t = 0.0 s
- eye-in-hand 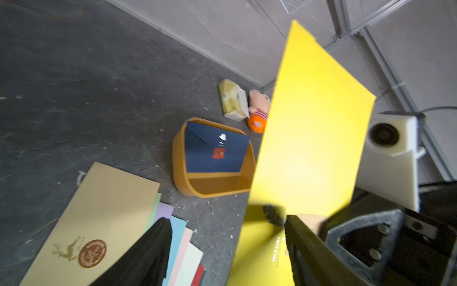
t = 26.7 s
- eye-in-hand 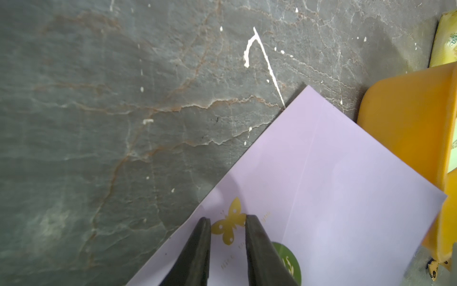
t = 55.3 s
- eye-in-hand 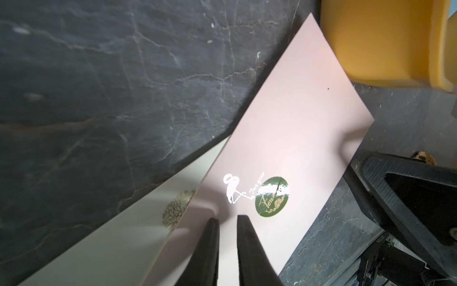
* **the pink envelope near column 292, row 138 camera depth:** 115 millimetres
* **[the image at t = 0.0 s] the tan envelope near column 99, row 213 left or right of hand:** left
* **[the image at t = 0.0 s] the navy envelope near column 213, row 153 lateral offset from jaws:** left: 35 millimetres
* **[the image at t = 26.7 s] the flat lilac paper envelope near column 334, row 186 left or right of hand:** right
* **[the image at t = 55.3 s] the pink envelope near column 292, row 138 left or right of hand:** right
